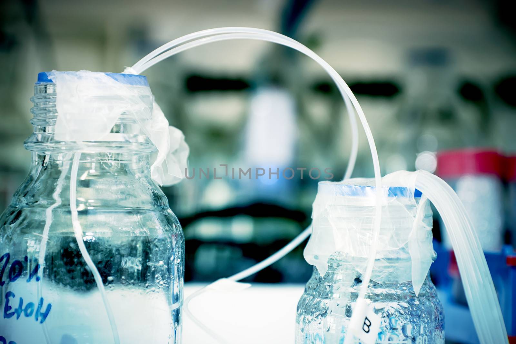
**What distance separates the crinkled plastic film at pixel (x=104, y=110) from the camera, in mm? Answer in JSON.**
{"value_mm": 224}

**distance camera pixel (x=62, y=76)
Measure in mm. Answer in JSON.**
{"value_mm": 222}

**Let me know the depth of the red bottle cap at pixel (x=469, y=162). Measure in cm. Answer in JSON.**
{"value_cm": 36.1}

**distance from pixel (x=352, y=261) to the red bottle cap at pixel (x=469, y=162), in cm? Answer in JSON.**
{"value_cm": 15.7}

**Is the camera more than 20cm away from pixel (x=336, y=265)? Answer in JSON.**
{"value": true}

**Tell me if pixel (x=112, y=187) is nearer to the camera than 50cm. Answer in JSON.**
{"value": true}

